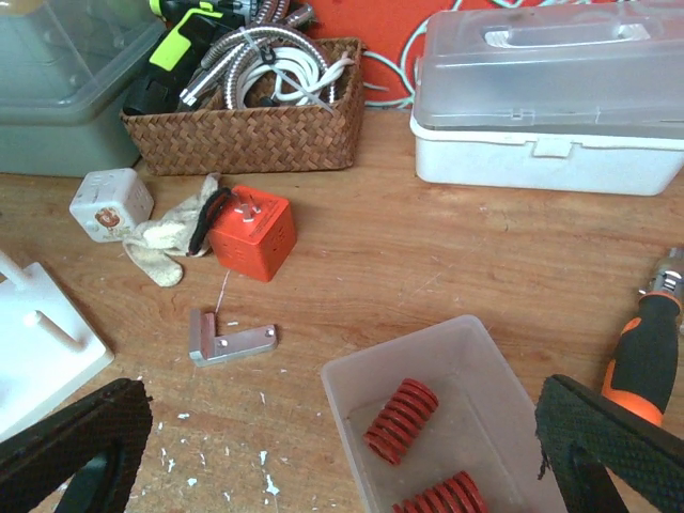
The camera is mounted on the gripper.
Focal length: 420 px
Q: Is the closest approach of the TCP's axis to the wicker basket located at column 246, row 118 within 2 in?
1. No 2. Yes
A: 1. No
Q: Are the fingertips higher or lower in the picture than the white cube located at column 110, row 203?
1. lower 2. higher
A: 1. lower
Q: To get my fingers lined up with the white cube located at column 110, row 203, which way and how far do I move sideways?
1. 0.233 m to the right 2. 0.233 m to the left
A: 2. 0.233 m to the left
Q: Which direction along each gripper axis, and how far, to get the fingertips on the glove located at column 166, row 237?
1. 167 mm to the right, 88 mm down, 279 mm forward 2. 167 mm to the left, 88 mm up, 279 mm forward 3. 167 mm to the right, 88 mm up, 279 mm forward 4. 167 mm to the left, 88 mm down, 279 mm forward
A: 4. 167 mm to the left, 88 mm down, 279 mm forward
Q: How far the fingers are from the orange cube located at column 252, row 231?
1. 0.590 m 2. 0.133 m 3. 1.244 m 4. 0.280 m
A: 4. 0.280 m
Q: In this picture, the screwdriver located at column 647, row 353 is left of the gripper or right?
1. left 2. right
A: 2. right
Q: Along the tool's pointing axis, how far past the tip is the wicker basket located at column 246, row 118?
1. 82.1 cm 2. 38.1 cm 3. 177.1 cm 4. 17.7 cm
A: 2. 38.1 cm
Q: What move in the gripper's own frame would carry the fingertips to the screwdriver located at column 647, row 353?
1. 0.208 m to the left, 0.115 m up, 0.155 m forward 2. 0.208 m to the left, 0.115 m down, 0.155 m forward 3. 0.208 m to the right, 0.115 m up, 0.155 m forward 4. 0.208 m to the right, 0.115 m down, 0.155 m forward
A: 4. 0.208 m to the right, 0.115 m down, 0.155 m forward
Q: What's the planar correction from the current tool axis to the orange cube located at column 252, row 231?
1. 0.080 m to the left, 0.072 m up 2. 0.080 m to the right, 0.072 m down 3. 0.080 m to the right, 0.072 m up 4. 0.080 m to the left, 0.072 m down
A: 4. 0.080 m to the left, 0.072 m down
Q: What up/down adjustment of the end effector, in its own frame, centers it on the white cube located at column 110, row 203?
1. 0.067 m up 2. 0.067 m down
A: 2. 0.067 m down
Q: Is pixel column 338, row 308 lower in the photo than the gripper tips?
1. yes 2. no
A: 2. no
